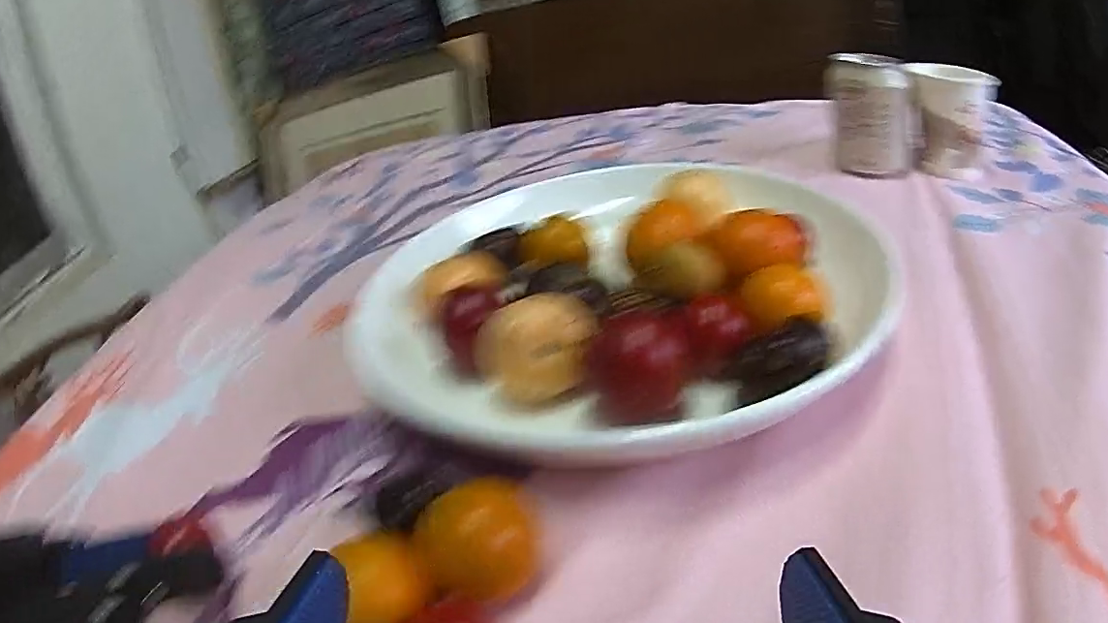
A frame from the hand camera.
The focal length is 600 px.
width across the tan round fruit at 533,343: 4.7 cm
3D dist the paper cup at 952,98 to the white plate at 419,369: 40.8 cm
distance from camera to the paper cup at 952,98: 32.8 cm
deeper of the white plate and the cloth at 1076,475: The white plate
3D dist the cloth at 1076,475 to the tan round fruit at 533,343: 20.9 cm
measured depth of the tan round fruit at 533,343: 22.2 cm
